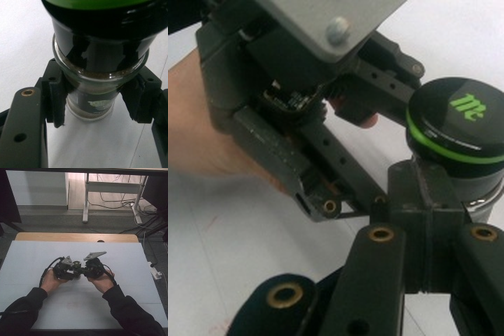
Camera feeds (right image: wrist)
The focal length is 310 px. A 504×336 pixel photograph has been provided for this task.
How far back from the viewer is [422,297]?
0.558 ft

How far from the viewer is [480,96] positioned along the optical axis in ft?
0.322

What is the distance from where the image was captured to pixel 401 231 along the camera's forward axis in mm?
67

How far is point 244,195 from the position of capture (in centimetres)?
24.4

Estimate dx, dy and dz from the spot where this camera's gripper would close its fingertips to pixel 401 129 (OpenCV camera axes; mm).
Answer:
(25, -37, 131)

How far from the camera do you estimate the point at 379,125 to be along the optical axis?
247 millimetres

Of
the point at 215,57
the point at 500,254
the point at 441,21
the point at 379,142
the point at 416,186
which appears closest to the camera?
the point at 500,254

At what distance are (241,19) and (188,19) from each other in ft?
1.270

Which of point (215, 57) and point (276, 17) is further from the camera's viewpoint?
point (215, 57)

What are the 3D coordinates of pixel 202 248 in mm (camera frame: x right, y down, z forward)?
(-91, 56, 228)

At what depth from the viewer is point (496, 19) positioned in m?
0.280

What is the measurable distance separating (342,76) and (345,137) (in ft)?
0.361

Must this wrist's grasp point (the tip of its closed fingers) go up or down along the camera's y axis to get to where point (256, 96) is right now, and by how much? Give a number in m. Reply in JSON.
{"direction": "up", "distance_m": 0.032}

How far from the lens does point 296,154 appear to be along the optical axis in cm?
11.4

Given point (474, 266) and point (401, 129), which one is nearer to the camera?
point (474, 266)

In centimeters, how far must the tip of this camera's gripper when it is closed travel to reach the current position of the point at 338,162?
3.0

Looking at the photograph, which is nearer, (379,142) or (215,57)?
(215,57)

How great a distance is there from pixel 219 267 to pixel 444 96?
7.35 inches

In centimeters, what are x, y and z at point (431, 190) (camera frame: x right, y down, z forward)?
(2.4, 0.6, 7.5)

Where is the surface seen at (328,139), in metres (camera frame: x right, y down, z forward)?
(-0.003, -0.011, 0.124)

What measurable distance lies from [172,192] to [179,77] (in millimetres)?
134

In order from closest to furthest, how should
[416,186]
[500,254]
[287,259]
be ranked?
[500,254]
[416,186]
[287,259]

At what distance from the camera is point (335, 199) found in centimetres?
12.0

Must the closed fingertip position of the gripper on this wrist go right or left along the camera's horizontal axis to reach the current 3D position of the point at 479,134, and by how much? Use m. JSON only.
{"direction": "right", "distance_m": 0.017}

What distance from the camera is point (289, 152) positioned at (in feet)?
0.373

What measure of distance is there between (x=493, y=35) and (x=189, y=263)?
12.44 inches
